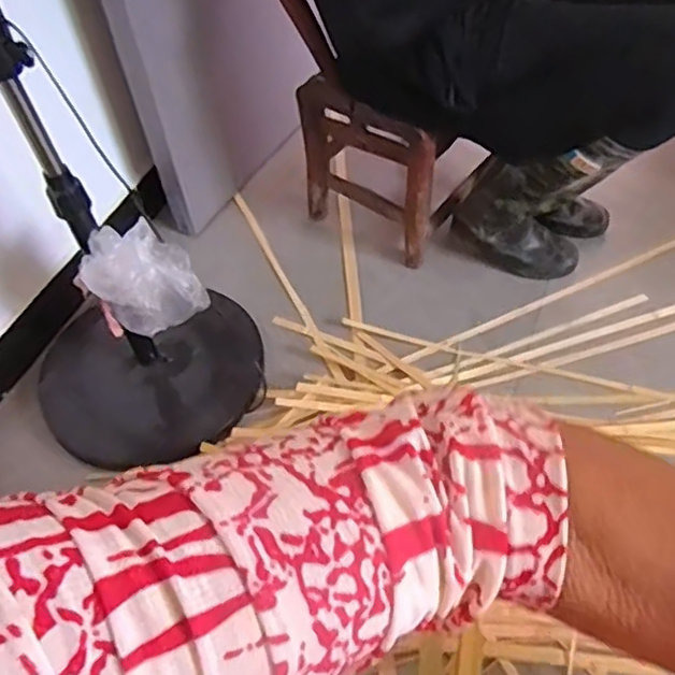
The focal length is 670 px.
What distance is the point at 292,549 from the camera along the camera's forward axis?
7.54 inches

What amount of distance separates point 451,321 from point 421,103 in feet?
1.28

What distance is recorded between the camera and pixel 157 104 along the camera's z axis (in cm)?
117.8

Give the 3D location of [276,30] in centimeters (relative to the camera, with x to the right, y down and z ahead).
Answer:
(-11.9, -60.0, 130.9)

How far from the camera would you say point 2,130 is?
0.93 metres

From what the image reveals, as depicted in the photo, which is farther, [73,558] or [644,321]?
[644,321]

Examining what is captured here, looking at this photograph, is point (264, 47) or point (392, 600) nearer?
point (392, 600)

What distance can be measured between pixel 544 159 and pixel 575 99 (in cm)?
10.6

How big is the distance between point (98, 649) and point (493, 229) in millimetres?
1114

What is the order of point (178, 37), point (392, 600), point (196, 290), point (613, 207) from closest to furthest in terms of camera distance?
point (392, 600)
point (196, 290)
point (178, 37)
point (613, 207)

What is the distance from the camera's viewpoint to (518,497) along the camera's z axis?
0.708 ft

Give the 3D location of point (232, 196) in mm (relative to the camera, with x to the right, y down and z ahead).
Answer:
(-217, -293, 1389)

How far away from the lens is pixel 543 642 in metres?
0.84

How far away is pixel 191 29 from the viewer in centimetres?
116.6

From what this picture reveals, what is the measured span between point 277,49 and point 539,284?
2.282 feet

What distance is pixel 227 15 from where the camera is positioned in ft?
3.97

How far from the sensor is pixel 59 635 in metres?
0.16

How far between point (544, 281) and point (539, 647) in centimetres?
63.0

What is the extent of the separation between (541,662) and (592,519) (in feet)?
2.40

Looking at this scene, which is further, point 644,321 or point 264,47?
point 264,47

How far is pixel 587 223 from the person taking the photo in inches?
50.12

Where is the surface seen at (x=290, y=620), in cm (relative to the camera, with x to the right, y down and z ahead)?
(-1.3, 7.7, 18.2)

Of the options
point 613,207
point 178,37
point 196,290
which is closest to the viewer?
point 196,290
